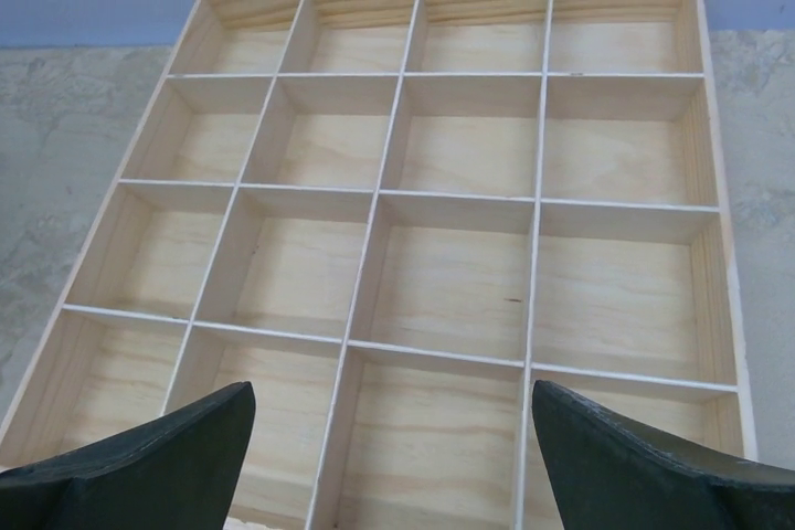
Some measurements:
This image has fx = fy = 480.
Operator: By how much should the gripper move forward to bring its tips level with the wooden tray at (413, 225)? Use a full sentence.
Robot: The approach-axis offset between the TCP and the wooden tray at (413, 225) is 21.4 cm.
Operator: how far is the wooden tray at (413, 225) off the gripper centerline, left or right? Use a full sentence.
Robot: Centering the tool tip on the wooden tray at (413, 225) calls for a sideways translation of 1.8 cm to the right.
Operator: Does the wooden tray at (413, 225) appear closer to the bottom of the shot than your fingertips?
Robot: No.
